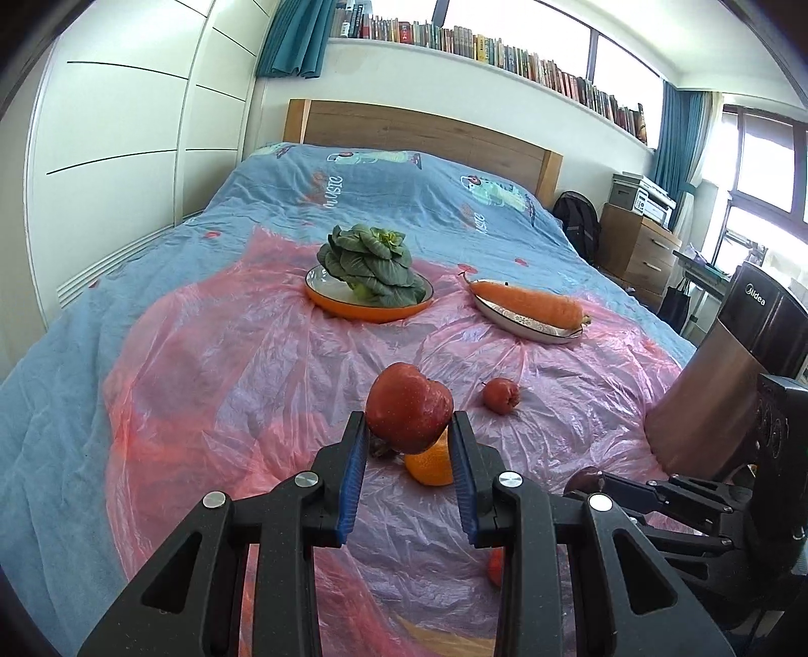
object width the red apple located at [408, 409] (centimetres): 3
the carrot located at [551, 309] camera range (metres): 0.42
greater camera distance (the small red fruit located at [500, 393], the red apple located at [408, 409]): small red fruit
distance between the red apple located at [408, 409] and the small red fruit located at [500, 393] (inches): 7
